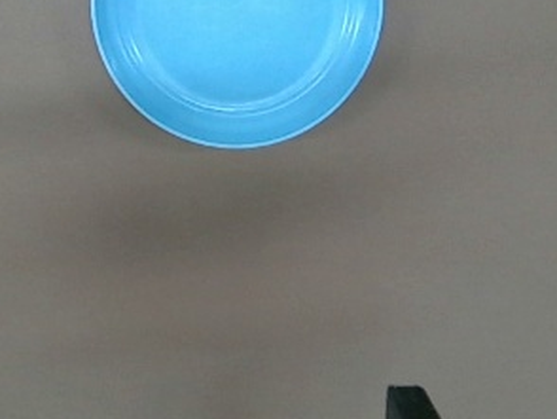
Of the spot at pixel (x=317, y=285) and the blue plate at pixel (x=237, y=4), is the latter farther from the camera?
No.
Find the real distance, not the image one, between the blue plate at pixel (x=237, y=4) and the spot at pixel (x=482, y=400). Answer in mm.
386 mm.
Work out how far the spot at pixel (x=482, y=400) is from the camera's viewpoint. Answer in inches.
25.4 in.
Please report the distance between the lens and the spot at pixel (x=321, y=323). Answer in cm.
60.3 cm.
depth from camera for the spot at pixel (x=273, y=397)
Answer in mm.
624 mm.
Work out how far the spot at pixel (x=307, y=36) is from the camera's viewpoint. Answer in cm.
51.3 cm.
